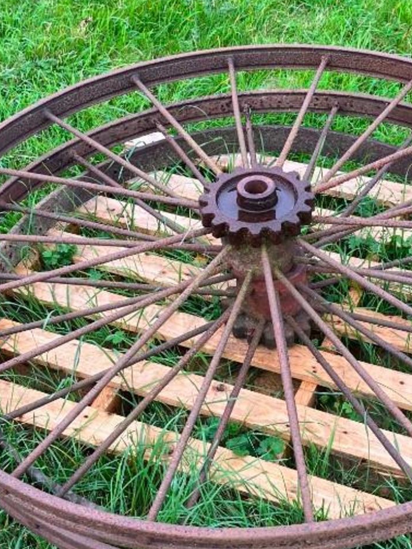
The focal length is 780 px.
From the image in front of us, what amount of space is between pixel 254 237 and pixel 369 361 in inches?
29.0

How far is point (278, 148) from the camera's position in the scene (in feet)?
12.0

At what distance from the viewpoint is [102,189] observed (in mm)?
2698

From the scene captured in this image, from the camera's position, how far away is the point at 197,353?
105 inches

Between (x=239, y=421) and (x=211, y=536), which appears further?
(x=239, y=421)

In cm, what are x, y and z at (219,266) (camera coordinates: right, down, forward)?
(5, -2, 249)

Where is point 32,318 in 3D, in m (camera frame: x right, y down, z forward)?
(-0.65, 0.17, 2.99)

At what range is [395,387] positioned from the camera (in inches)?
97.7

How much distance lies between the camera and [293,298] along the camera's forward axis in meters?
2.50

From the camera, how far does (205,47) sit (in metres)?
4.34

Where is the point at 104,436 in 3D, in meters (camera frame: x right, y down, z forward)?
(-0.32, 0.51, 2.44)

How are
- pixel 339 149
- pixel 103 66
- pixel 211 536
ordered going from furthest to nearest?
1. pixel 103 66
2. pixel 339 149
3. pixel 211 536

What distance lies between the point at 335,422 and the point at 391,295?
19.7 inches

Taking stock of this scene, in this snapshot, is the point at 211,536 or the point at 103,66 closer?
the point at 211,536

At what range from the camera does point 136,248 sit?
95.1 inches

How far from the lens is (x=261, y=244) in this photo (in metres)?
2.28

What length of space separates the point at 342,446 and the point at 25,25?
3248 mm

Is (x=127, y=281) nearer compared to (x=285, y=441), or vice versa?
(x=285, y=441)

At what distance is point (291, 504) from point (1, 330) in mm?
1157

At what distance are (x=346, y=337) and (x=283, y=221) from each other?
659 mm

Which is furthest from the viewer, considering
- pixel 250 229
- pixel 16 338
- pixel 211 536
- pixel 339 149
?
pixel 339 149

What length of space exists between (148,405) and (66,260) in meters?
0.90

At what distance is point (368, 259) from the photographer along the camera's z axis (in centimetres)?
305
